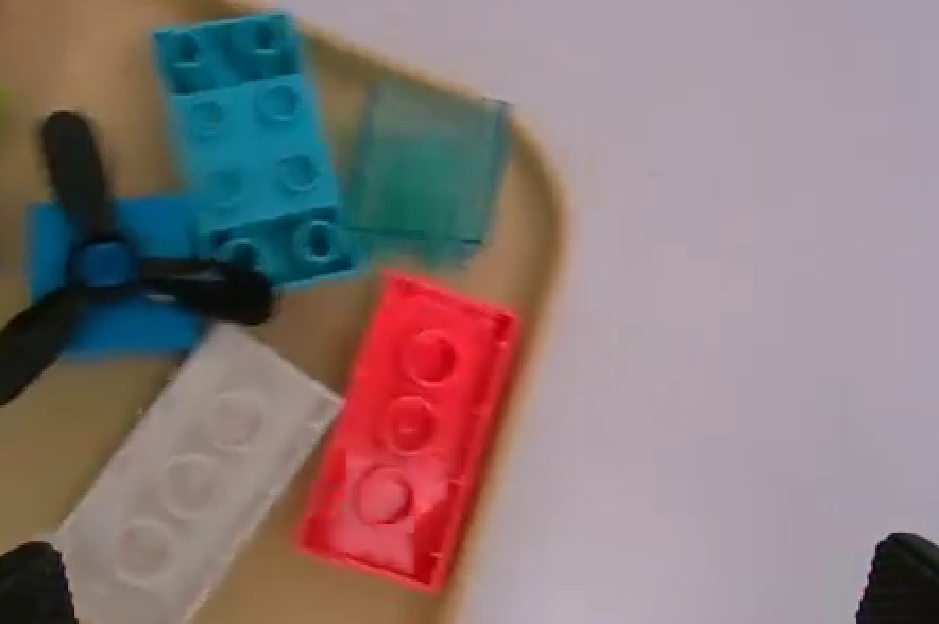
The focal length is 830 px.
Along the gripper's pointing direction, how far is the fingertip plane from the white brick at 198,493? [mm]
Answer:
66 millimeters.
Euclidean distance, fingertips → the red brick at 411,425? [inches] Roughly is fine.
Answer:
4 inches.
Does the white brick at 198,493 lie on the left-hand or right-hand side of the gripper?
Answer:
Left.
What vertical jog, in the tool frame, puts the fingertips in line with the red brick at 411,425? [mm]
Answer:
Down: 37 millimeters.
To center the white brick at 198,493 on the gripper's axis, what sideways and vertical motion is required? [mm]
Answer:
Left: 56 millimeters, then down: 42 millimeters.
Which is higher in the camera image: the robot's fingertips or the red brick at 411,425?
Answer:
The red brick at 411,425.
